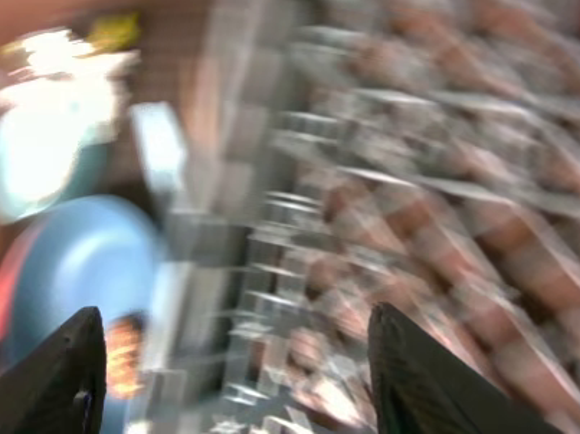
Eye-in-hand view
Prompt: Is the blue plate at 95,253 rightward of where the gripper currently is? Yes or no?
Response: no

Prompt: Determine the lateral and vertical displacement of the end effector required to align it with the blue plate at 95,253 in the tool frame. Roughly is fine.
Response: left by 5 in, then down by 7 in

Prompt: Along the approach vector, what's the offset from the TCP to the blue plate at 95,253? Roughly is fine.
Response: 12 in

